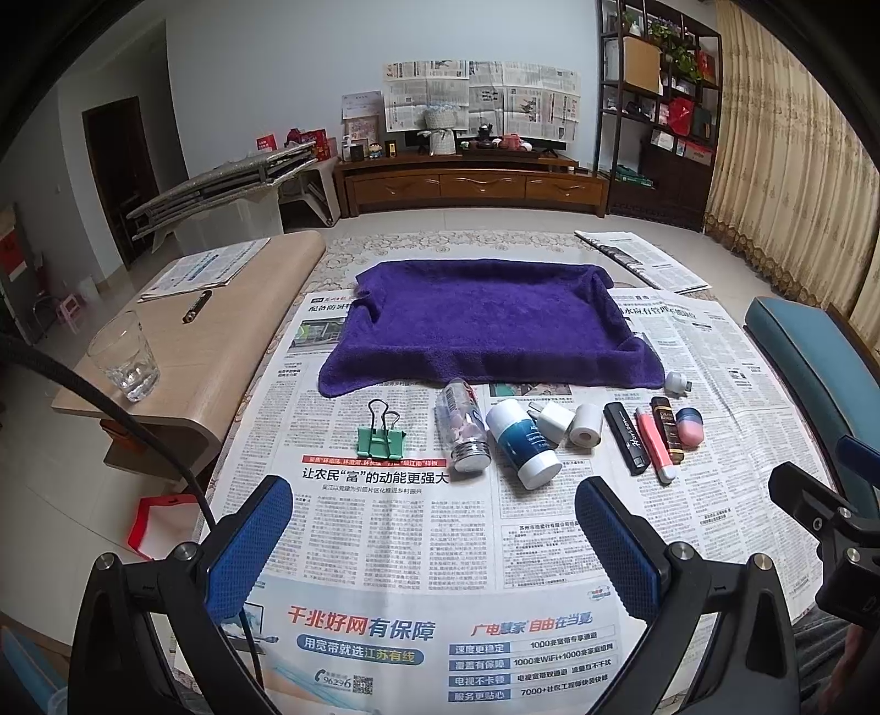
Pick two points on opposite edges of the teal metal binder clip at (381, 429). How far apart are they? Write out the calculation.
Actual size ≈ 4.1 cm
Opposite edges: (358, 426), (403, 432)
Size in pixels = √((403 − 358)² + (432 − 426)²) = 45 px
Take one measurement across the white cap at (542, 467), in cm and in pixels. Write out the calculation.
Actual size ≈ 3.4 cm
Opposite edges: (521, 481), (558, 458)
Size in pixels = √((558 − 521)² + (481 − 458)²) = 44 px
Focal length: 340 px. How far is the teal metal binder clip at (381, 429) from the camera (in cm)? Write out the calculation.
Distance = focal length × actual size ÷ size in pixels = 340 × 4.1 ÷ 45 = 31.0 cm
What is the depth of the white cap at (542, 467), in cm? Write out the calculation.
Distance = focal length × actual size ÷ size in pixels = 340 × 3.4 ÷ 44 = 26.3 cm
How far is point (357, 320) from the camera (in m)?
0.387
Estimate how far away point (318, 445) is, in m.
0.309
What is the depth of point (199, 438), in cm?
33.1
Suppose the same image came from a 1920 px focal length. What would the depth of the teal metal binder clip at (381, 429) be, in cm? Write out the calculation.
Distance = focal length × actual size ÷ size in pixels = 1920 × 4.1 ÷ 45 = 174.9 cm
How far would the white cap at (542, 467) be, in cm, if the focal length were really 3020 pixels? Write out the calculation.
Distance = focal length × actual size ÷ size in pixels = 3020 × 3.4 ÷ 44 = 233.4 cm
